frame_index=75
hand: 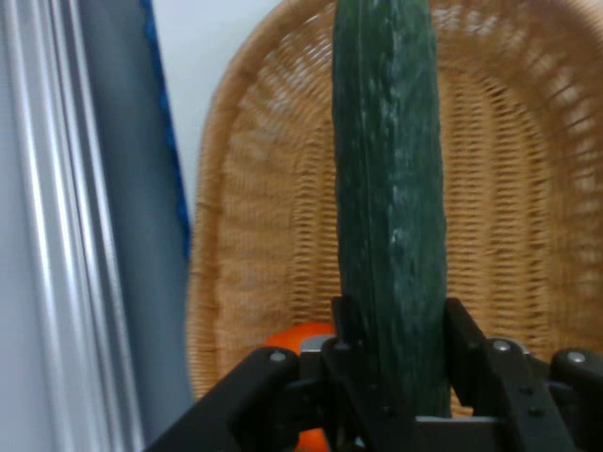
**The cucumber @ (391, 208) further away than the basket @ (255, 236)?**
no

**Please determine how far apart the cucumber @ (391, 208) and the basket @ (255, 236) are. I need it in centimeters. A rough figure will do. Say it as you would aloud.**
twenty-seven centimetres

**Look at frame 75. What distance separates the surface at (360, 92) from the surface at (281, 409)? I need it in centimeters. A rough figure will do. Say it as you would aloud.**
nine centimetres

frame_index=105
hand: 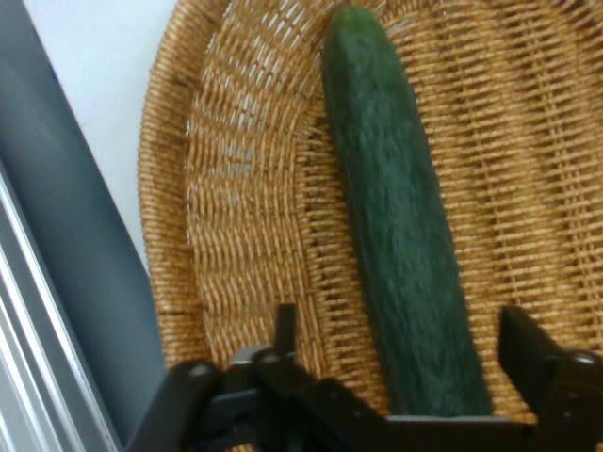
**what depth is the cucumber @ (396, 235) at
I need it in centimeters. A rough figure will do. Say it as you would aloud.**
twenty-two centimetres

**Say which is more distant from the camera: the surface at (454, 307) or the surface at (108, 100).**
the surface at (108, 100)

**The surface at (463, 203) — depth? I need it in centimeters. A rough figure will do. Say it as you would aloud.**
twenty-six centimetres

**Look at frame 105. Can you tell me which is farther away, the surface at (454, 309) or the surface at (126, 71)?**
the surface at (126, 71)

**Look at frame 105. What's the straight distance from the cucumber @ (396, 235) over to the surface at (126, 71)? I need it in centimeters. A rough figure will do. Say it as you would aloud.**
twenty-one centimetres

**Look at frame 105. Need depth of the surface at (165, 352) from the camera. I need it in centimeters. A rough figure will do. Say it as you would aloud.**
twenty-three centimetres

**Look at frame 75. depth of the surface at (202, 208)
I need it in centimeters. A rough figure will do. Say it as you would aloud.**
thirty-eight centimetres

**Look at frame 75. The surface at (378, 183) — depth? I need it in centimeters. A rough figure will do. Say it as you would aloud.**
sixteen centimetres

